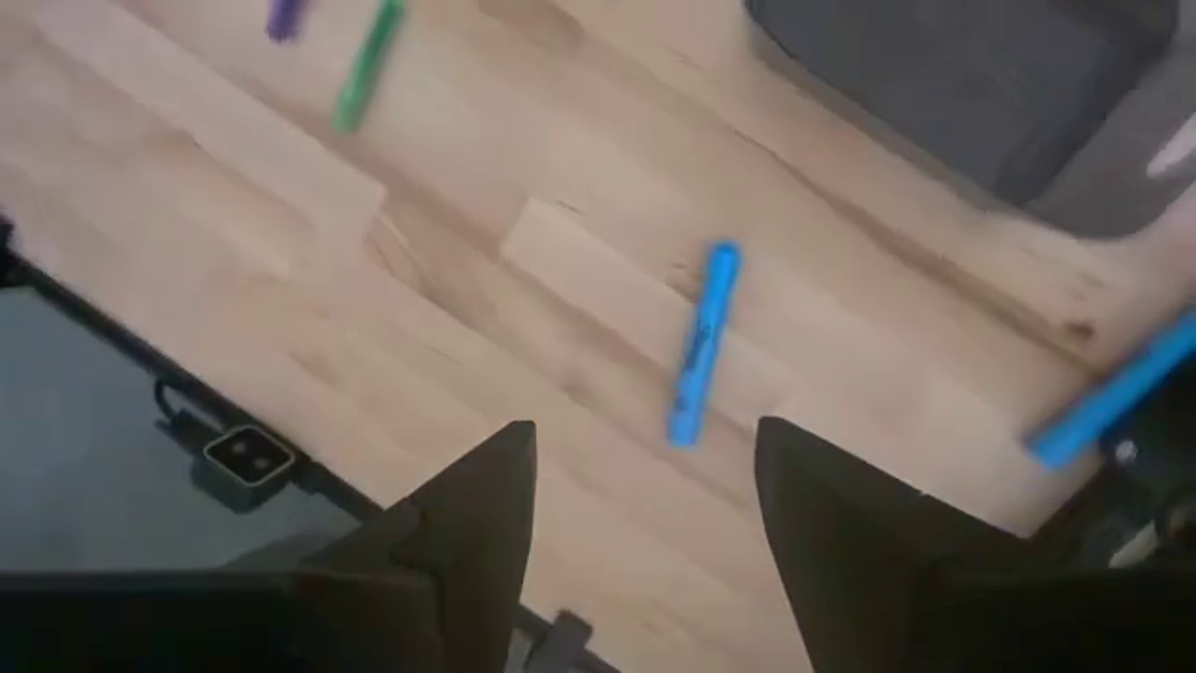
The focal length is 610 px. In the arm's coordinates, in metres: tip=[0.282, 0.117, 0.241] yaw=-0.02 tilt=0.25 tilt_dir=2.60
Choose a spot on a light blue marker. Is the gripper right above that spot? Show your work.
Light blue marker: at (712, 316)
Where the gripper would land: (705, 274)
Gap right in the image ≈ 0.005 m
Gap up in the image ≈ -0.023 m
Image right, in the arm's axes = (cos(yaw), sin(yaw)) = (cos(-0.02), sin(-0.02)) = (1.000, -0.020)
Image up, in the arm's axes = (-sin(yaw), cos(yaw)) = (0.020, 1.000)
Move = gap right × image right + gap up × image up = 0.005 × (1.000, -0.020) + (-0.023) × (0.020, 1.000) = (0.005, -0.023) m
New position = tip + move = (0.282, 0.117) + (0.005, -0.023) = (0.287, 0.094) m
Length of the move = √(0.005² + (-0.023)²) = 0.024 m
Lined up (within 0.02 m)? 0.024 ≥ 0.02, so no
